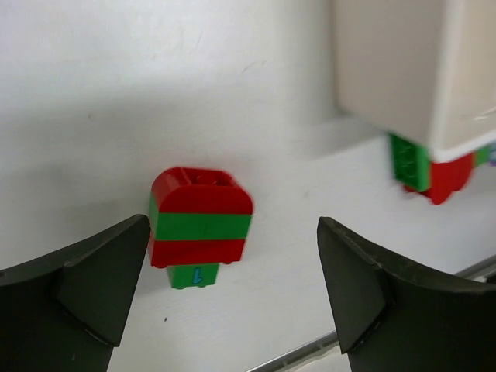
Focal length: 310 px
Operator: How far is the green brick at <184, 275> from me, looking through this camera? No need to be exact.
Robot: 20 cm
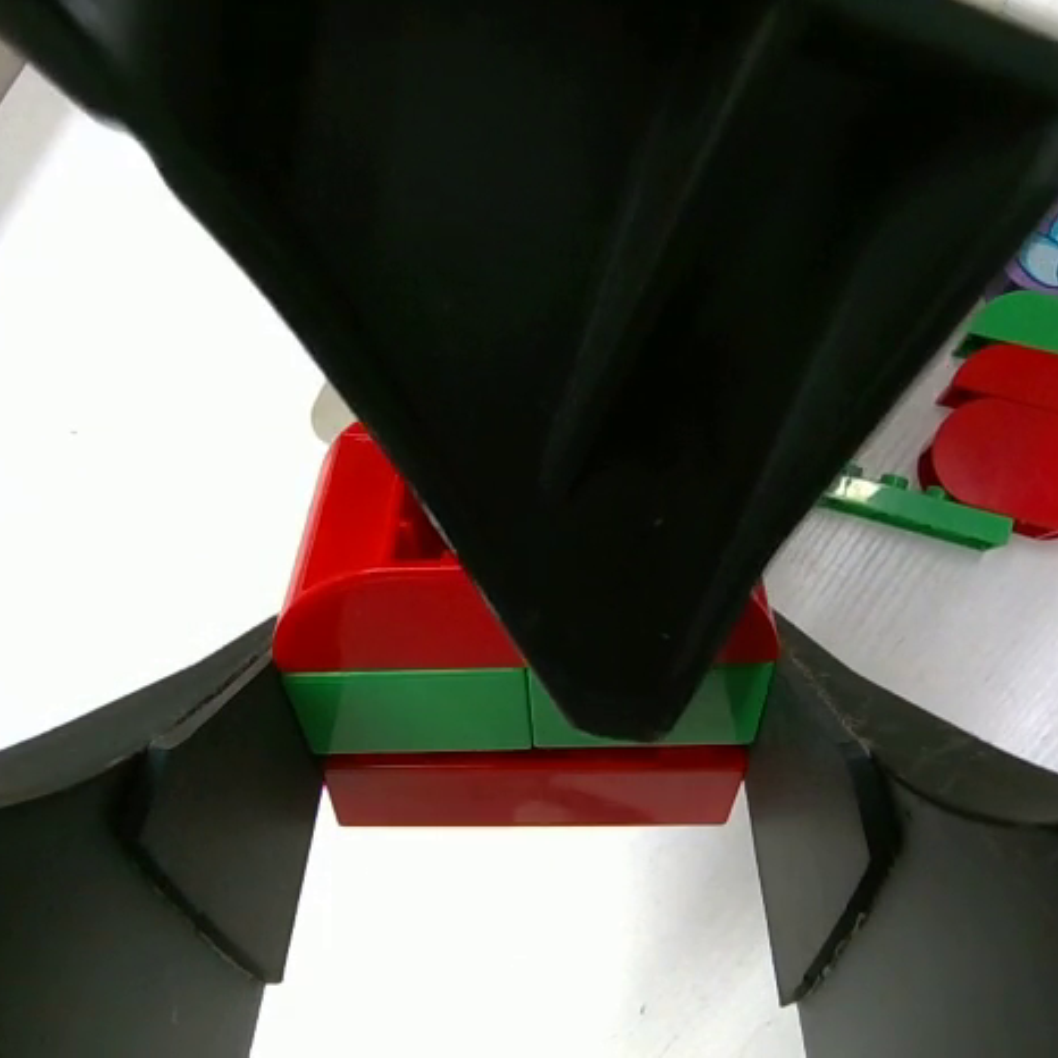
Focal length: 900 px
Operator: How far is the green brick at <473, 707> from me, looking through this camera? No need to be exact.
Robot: 11 cm
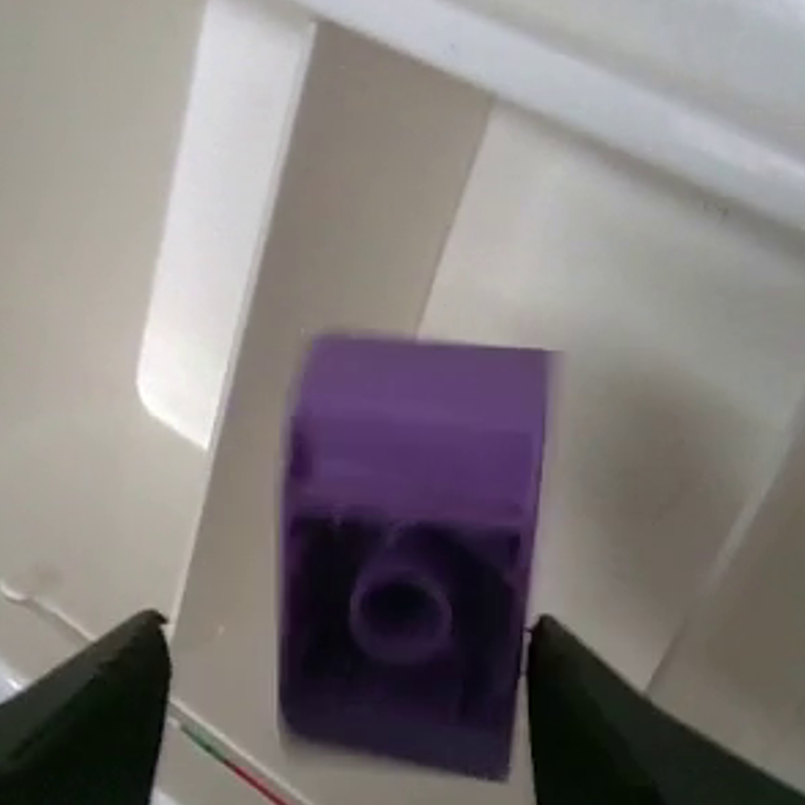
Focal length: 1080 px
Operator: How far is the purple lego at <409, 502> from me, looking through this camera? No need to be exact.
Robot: 13 cm
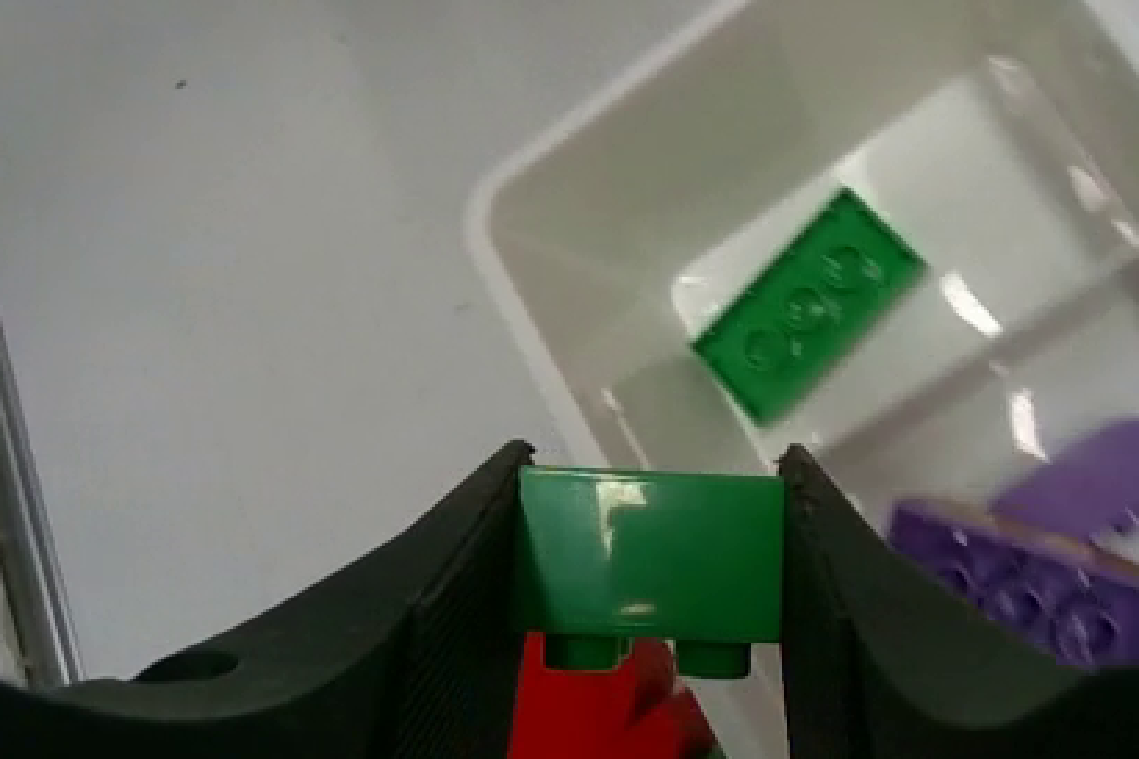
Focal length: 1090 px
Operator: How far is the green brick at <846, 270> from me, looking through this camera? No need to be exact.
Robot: 30 cm
